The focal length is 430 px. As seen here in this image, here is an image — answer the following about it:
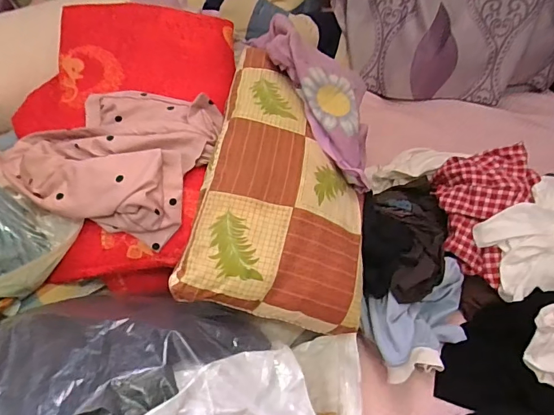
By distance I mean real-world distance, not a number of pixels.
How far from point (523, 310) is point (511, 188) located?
244mm

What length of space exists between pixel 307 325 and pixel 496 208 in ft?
1.521

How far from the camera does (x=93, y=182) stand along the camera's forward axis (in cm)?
72.9

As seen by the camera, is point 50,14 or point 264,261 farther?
point 50,14

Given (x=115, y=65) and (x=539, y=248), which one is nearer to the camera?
(x=539, y=248)

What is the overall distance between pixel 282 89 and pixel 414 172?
39.9 centimetres

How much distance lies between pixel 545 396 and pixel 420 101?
822 millimetres

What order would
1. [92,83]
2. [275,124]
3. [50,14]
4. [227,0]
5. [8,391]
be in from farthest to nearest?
1. [227,0]
2. [50,14]
3. [92,83]
4. [275,124]
5. [8,391]

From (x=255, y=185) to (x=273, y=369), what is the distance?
0.299m

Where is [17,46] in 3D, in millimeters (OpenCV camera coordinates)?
(-665, -412, 1097)

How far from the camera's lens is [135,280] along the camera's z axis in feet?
2.653

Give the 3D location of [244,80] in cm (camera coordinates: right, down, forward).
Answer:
(-6.6, -25.7, 87.0)

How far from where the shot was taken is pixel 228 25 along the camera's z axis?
3.433 feet

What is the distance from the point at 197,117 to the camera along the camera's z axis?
33.28 inches

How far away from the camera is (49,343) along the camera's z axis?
23.60 inches

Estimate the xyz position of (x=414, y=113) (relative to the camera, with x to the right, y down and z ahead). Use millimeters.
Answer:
(406, -279, 1266)

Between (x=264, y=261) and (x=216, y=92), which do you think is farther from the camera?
(x=216, y=92)

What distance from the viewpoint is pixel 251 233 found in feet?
2.248

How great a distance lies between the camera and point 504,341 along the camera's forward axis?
809 millimetres

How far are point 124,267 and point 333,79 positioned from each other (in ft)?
1.747

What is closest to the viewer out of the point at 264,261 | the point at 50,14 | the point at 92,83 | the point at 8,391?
the point at 8,391

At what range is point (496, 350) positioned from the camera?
2.659 feet

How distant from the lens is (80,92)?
0.922 meters
